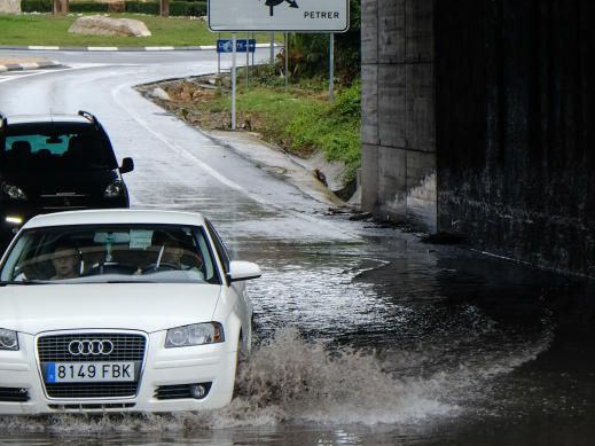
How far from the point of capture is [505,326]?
48.3ft

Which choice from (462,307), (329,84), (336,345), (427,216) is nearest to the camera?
(336,345)

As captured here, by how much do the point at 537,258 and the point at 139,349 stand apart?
11.4 metres

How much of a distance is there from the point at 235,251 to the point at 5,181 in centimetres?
311

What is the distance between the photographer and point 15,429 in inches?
379

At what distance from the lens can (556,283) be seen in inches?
715

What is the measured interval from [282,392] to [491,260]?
35.1ft

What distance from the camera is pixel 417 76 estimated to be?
2417 cm

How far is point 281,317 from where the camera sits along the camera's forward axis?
49.9 ft

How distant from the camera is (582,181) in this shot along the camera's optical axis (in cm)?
1867

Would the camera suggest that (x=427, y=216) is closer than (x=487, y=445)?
No

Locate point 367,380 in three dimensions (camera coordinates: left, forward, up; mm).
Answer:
(-473, 10905, -1063)

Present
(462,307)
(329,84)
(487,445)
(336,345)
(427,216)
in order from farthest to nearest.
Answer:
(329,84)
(427,216)
(462,307)
(336,345)
(487,445)

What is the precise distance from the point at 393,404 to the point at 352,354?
3.95ft

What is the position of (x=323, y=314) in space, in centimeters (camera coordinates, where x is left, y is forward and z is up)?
(-25, 1540, -88)

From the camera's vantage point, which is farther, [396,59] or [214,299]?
[396,59]

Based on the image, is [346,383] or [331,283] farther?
[331,283]

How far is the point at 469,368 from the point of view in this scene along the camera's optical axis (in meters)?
12.3

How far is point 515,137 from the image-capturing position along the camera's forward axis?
2080 cm

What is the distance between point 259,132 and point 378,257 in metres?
19.5

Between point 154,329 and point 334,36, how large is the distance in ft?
118

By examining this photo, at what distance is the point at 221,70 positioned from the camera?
5534cm

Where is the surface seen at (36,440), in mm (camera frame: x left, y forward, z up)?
(1522, 9304, -1270)
